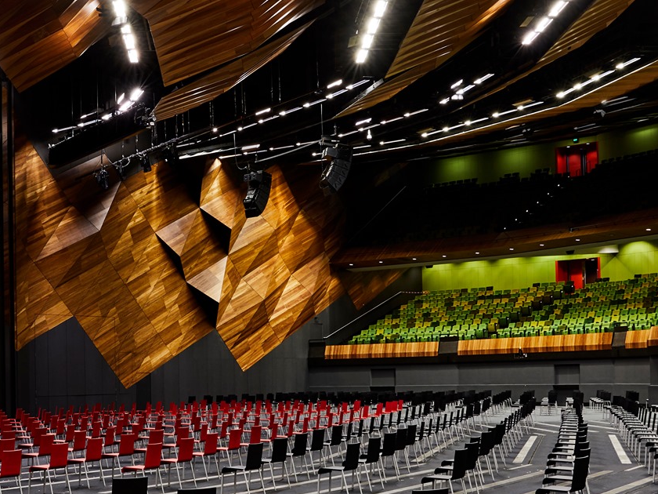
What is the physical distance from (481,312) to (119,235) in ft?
60.7

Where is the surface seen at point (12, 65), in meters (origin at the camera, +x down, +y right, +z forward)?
(-3.44, -5.96, 19.38)

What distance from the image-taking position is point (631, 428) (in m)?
19.8

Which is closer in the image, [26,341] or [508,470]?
[508,470]

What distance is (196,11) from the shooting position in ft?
50.9

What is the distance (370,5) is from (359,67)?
480 cm

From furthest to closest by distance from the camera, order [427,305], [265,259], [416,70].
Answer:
[427,305] > [265,259] > [416,70]

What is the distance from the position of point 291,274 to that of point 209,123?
12343 millimetres

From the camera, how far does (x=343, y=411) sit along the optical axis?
83.1ft

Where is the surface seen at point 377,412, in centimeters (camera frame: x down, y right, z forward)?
(388, 108, 2513)

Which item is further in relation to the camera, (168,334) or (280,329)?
(280,329)

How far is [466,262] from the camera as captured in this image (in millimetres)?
46302

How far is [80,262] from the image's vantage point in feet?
90.7

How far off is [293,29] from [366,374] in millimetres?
24436

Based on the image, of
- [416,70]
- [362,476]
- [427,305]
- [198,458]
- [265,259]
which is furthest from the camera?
[427,305]

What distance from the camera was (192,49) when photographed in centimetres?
1732

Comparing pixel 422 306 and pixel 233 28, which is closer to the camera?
pixel 233 28

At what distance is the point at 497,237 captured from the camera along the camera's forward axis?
135ft

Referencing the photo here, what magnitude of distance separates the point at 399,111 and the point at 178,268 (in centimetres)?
817

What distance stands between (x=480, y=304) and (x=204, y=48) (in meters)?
28.1

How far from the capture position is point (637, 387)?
36.5m

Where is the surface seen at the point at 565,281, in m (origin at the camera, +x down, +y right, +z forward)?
(1.41, 9.30, 44.05)

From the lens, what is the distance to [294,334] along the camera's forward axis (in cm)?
4069
